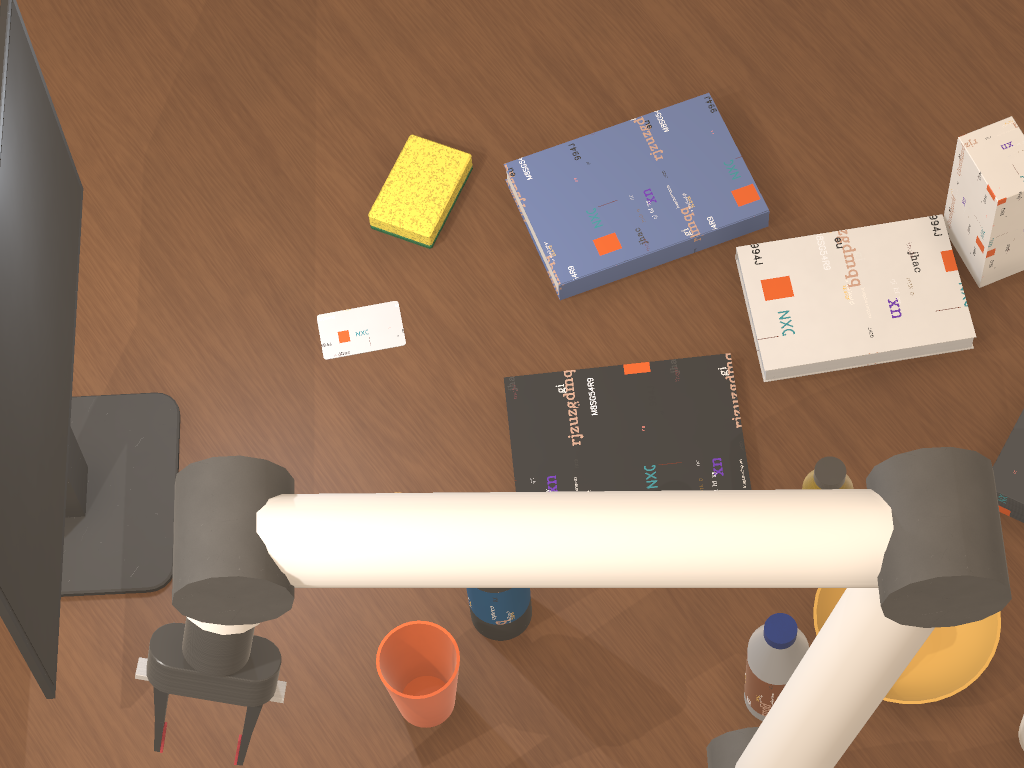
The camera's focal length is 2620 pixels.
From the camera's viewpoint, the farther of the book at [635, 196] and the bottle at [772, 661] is the book.
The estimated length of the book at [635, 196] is 0.24 m.
